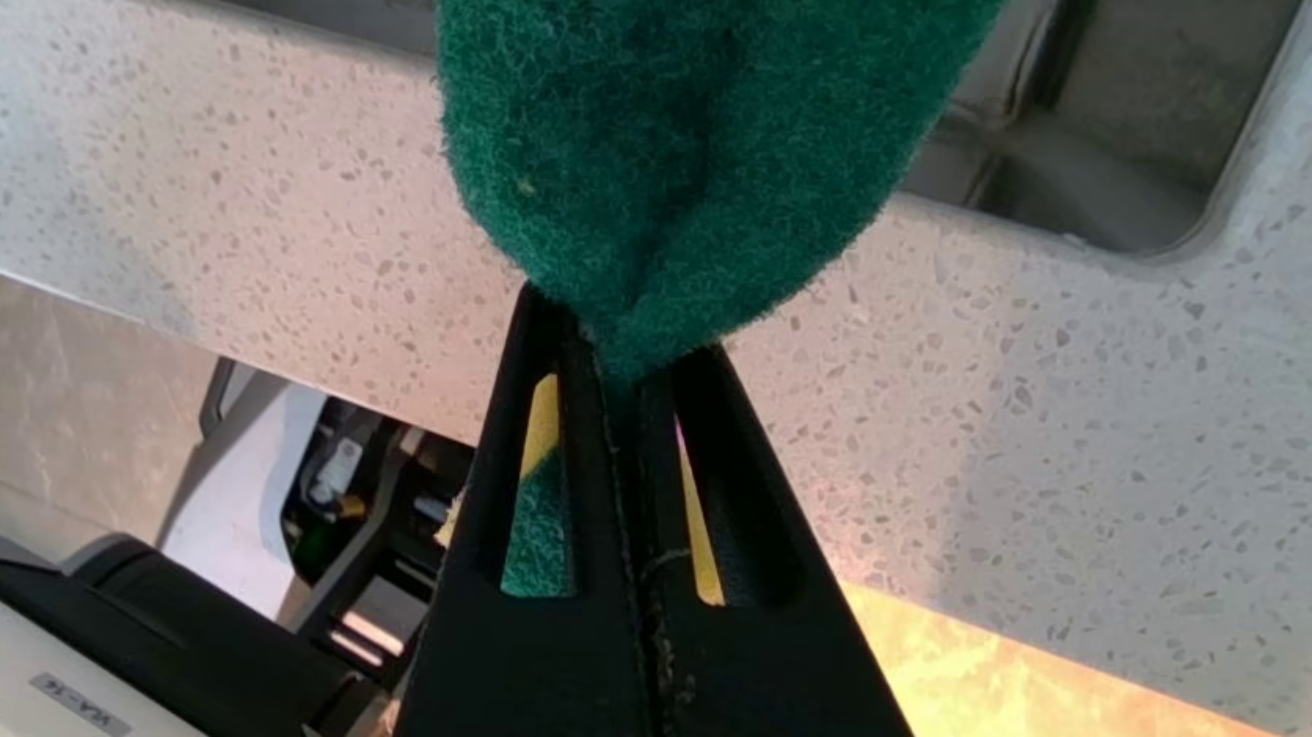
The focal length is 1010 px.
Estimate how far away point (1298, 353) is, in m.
0.232
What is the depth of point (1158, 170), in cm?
27.5
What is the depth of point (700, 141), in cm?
10.3
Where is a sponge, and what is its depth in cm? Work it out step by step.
Pixel: (699, 38)
Edges: (438, 77), (961, 77)
Span in pixels = 961 - 438 = 523 px
True span ~ 5.1 cm
Distance = focal length * true span / span in pixels = 1010 * 5.1 / 523 = 9.8 cm
